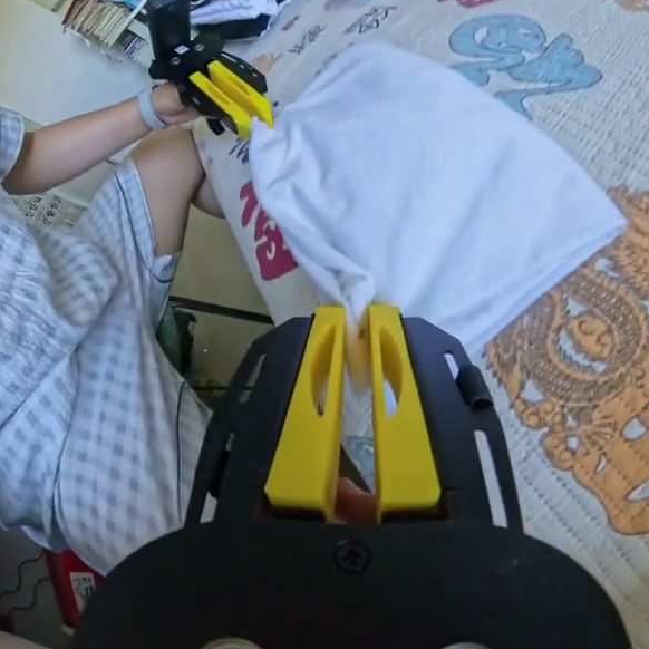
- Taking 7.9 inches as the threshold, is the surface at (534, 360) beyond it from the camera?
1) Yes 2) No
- 2
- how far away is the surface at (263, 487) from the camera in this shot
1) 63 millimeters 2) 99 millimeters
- 1
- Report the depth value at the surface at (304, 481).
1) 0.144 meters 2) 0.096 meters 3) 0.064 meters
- 3
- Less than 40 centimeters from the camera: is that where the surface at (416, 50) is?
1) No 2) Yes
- 2
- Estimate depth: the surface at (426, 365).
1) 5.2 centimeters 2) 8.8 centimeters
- 2
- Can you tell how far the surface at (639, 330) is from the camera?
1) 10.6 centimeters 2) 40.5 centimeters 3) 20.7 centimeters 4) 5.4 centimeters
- 1
